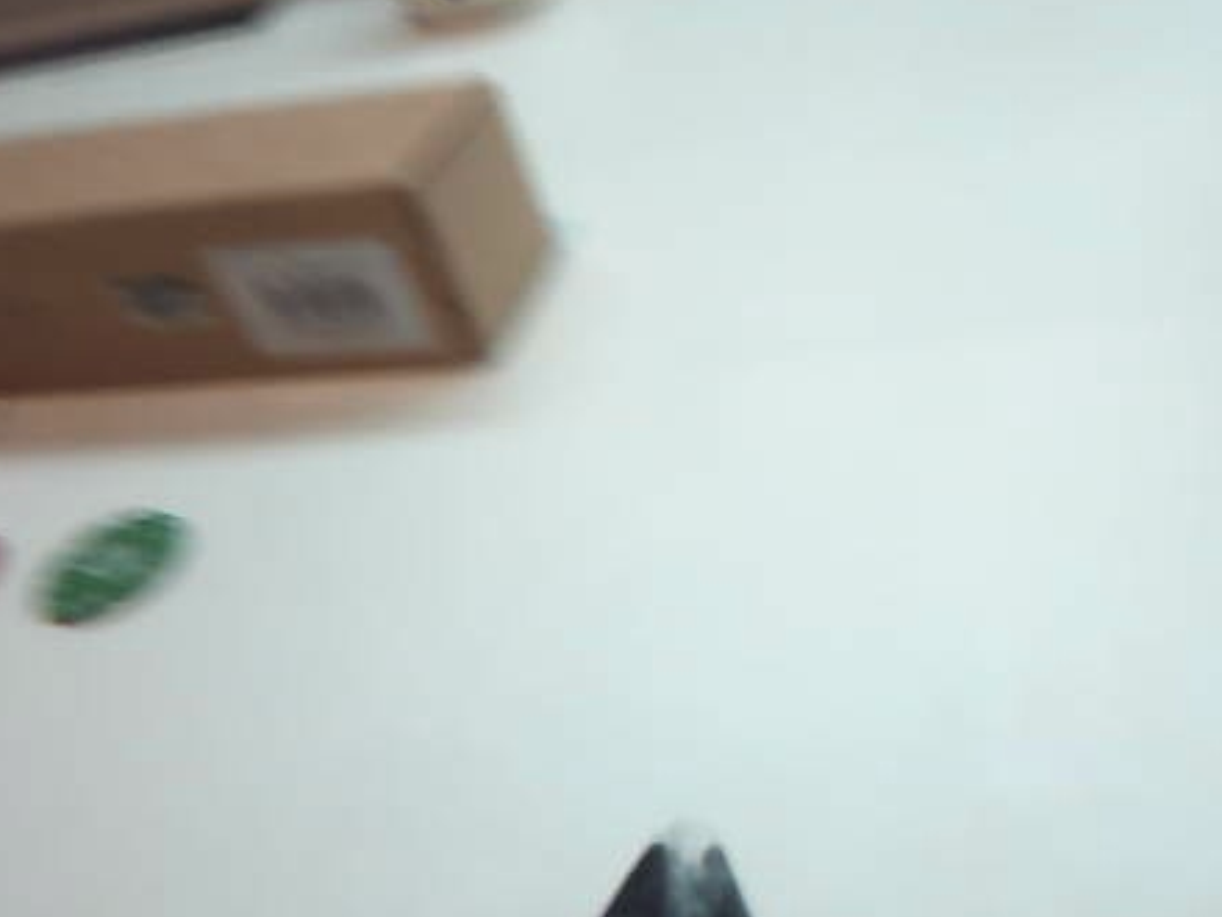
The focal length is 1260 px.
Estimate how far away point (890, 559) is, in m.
0.284
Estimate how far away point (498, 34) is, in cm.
58.6
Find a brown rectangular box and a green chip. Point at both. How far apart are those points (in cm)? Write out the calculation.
Brown rectangular box: pixel (351, 234), depth: about 35.5 cm
Green chip: pixel (115, 557), depth: about 34.5 cm
Offset in the image plane: about 10.7 cm
Depth offset = 35.5 - 34.5 = 1.0 cm
Straight-line distance = sqrt(offset in the image plane^2 + depth offset^2) = sqrt(10.7^2 + 1.0^2) = 10.7 cm
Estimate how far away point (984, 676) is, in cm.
25.5
